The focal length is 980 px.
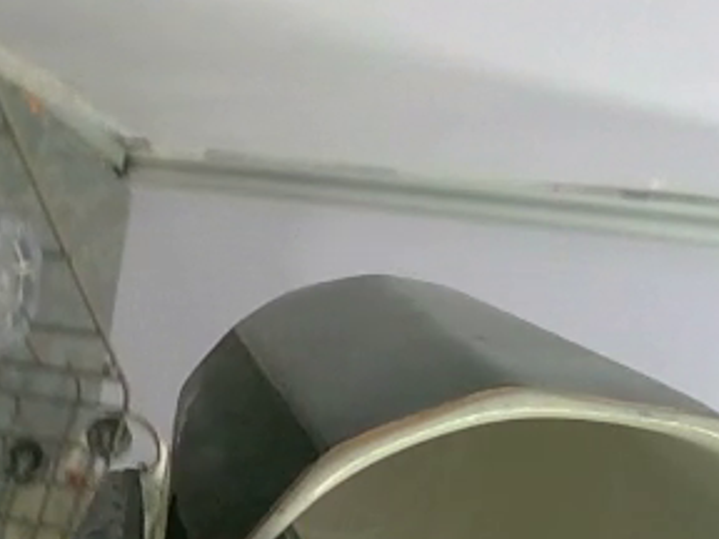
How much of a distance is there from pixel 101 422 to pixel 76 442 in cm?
2.5

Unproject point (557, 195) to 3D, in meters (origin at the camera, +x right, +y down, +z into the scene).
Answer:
(0.170, -0.063, 0.898)

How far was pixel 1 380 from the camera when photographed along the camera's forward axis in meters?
0.64

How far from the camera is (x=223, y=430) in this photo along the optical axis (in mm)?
121

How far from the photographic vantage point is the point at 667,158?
788 millimetres

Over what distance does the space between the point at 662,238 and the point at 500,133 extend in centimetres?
22.1

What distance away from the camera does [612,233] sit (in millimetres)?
903

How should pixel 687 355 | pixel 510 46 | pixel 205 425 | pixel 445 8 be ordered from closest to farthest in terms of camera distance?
pixel 205 425, pixel 445 8, pixel 510 46, pixel 687 355

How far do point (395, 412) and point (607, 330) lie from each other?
822 millimetres

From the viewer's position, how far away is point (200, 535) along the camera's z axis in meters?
0.11

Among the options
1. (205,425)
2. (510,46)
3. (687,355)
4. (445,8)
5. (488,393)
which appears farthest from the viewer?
(687,355)

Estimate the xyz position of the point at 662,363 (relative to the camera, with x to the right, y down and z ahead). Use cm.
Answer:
(25.8, 8.3, 88.6)

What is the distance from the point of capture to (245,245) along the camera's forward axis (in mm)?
922

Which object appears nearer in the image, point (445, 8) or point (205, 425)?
point (205, 425)

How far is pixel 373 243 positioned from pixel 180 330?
0.647ft

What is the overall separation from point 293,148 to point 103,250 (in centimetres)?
18.8

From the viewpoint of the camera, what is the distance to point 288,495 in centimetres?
9.8

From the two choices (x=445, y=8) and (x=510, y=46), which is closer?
(x=445, y=8)

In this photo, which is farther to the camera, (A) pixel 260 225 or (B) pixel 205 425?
(A) pixel 260 225

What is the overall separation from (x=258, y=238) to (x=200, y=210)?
0.204ft

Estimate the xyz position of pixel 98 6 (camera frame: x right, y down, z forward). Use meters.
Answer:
(-0.151, -0.152, 0.559)

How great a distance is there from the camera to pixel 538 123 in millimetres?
727

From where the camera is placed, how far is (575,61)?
603mm
